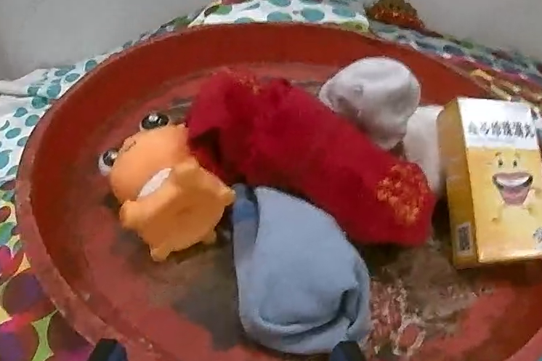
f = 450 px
### Quick check: how far is the blue sock near column 296, row 278 from the grey rolled sock near column 371, row 94? Measure in millimetres. A rough figure will do. Write numbers in words.
Ninety-three millimetres.

### Quick check: how far is the red sock near column 306, row 156 from the yellow box near column 499, row 180? Measure in millimetres. A rough figure will do. Write numbers in words.
One hundred two millimetres.

### Tell me how long the orange toy animal is, end to end. Measure in millimetres. A rough figure will do. Write numbers in words.
Sixty-five millimetres.

### Is the orange toy animal more than 70 millimetres wide, edge to edge? Reply YES or NO.
NO.

### What's the z-distance of the blue sock near column 296, row 278 from the camera? Measure in millimetres. A rough figure will do. Write numbers in words.
One hundred seventy-two millimetres.

